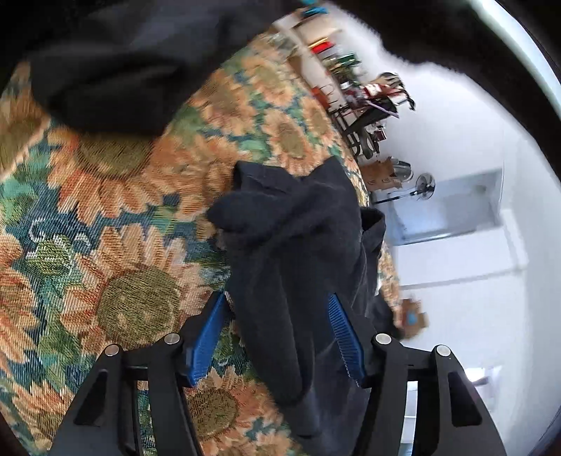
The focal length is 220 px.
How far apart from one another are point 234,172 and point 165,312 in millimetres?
109

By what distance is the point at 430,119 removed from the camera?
5.575ft

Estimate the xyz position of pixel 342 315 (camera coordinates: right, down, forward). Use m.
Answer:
(0.030, 0.036, 0.094)

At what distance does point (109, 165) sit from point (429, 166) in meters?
3.086

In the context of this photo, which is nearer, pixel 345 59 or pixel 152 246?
pixel 152 246

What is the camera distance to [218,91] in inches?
6.24

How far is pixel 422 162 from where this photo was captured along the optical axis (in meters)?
2.203

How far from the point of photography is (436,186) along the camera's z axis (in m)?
2.376

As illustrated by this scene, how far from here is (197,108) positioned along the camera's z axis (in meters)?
0.140

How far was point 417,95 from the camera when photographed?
5.089ft

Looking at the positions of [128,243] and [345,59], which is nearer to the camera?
[128,243]

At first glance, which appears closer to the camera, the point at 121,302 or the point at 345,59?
the point at 121,302

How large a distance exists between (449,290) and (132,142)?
3785mm

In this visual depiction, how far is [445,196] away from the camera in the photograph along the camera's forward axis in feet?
7.979

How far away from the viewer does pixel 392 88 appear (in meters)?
1.268

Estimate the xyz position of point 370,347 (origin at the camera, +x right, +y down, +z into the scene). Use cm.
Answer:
(3.6, 4.3, 7.2)

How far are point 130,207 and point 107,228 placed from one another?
0.062 feet

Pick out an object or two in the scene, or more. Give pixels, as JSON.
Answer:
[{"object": "black garment", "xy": [298, 246]}]
